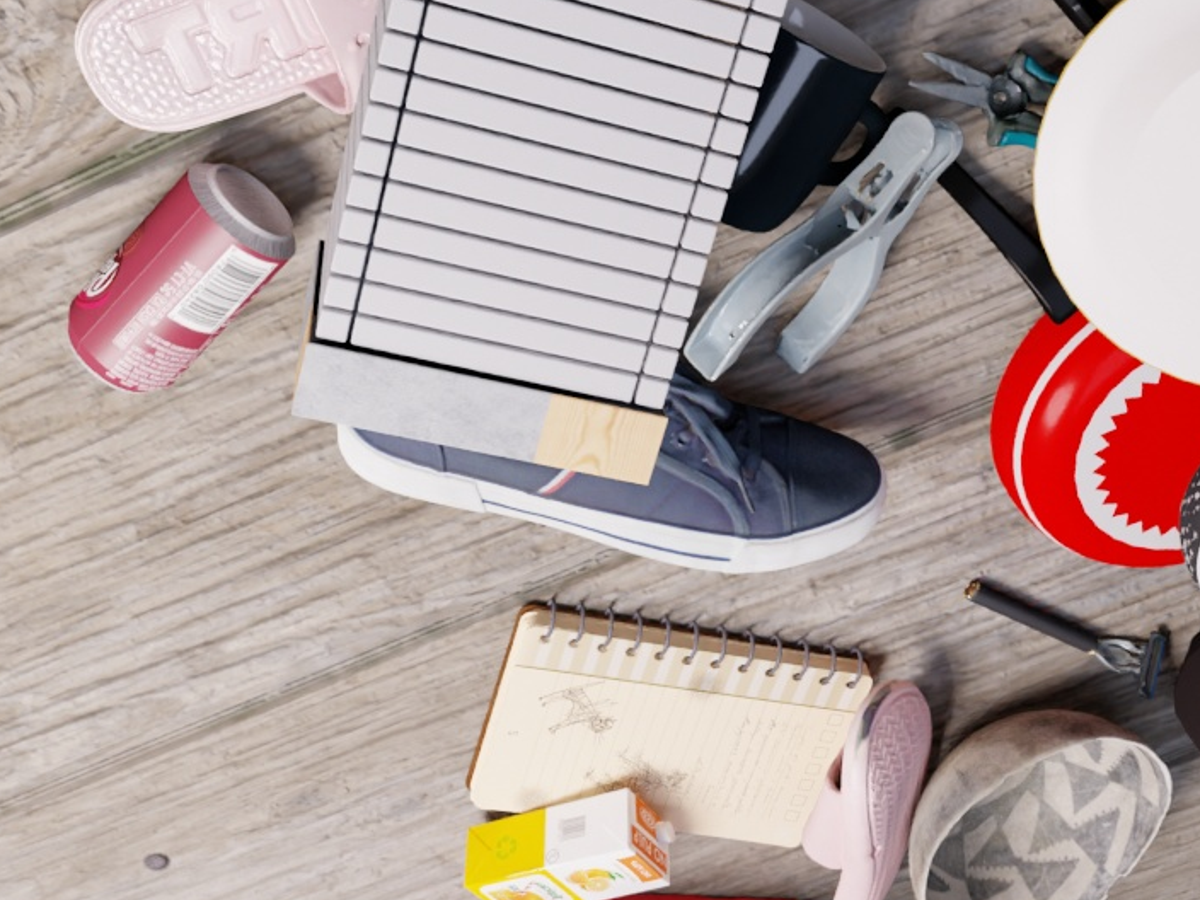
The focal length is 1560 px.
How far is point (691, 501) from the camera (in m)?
0.745
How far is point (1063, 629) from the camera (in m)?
0.962
